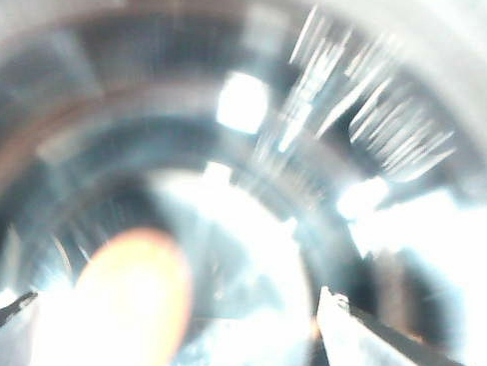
### For this frame, decide whether the end effector is aligned with the egg at pixel (130,313) to within 1 in.
1. Yes
2. No
2.

